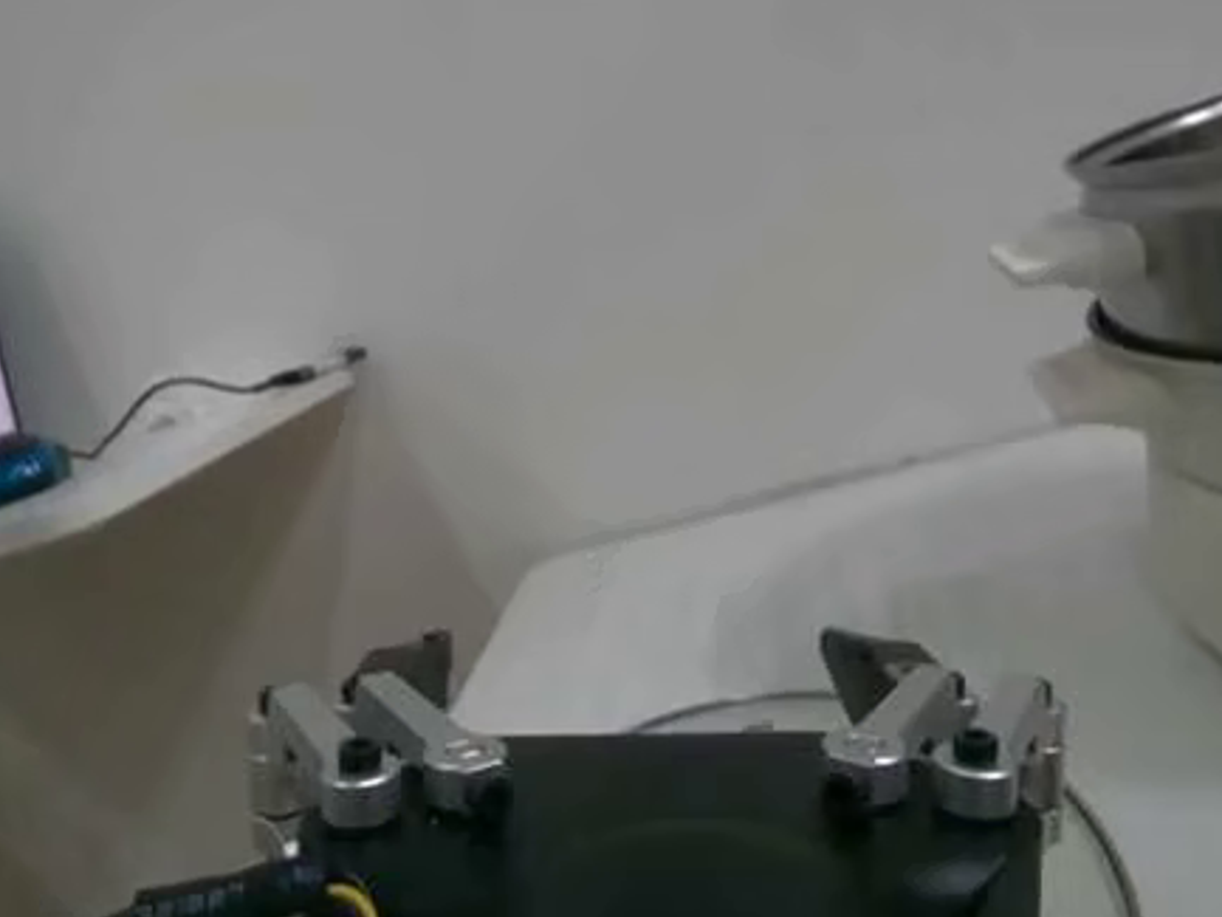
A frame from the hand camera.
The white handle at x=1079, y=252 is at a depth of 14 inches.
